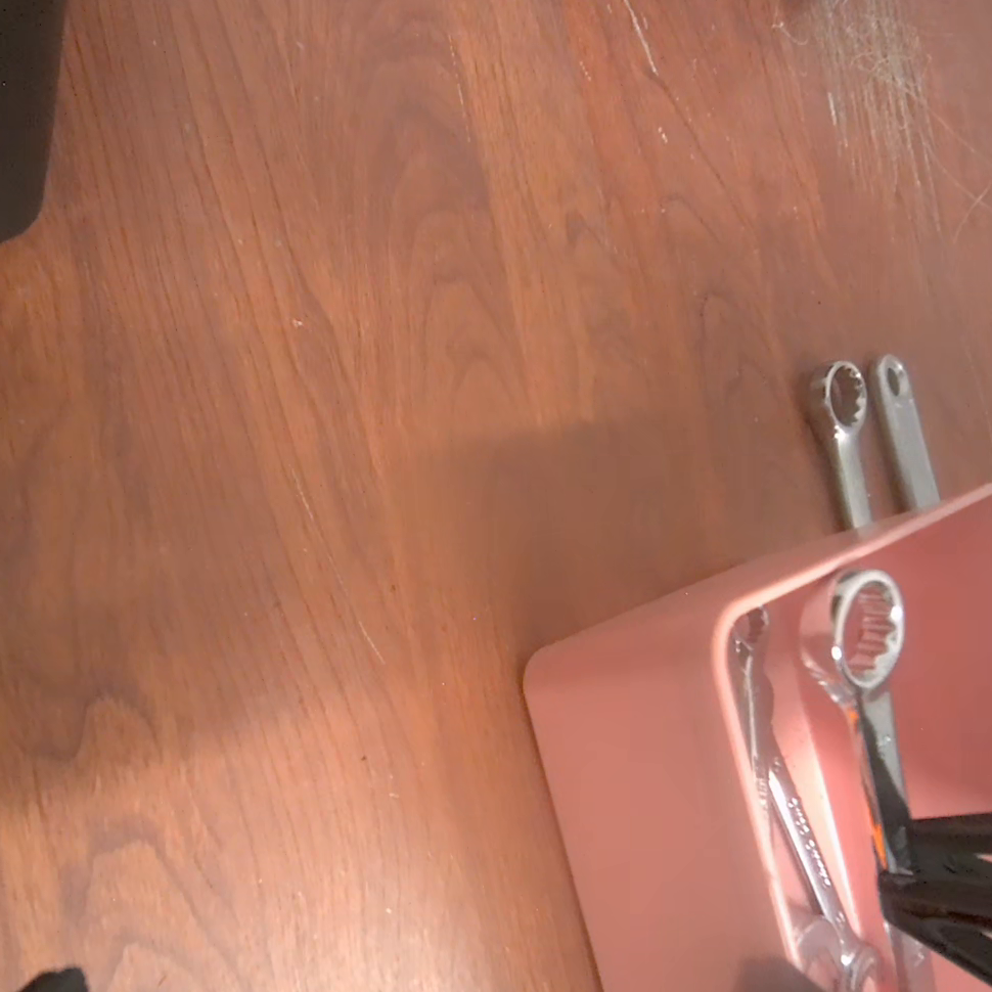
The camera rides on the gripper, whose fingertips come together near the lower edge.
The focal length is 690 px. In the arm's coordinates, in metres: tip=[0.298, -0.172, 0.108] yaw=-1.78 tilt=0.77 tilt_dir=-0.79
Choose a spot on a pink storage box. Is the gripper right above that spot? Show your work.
Pink storage box: pixel (669, 827)
Where the gripper would land: (250, 847)
Error right in the picture ≈ 0.093 m
Error up in the picture ≈ 0.004 m
Picture right, in the arm's axes = (cos(yaw), sin(yaw)) = (cos(-1.78), sin(-1.78)) = (-0.208, -0.978)
Picture up, in the arm's axes = (-sin(yaw), cos(yaw)) = (0.978, -0.208)
Move = error right * picture right + error up * picture up = 0.093 * (-0.208, -0.978) + 0.004 * (0.978, -0.208) = (-0.015, -0.092) m
New position = tip + move = (0.298, -0.172) + (-0.015, -0.092) = (0.283, -0.264) m
Distance to move = sqrt((-0.015)^2 + (-0.092)^2) = 0.093 m
Lined up (within 0.02 m)? 0.093 >= 0.02, so no
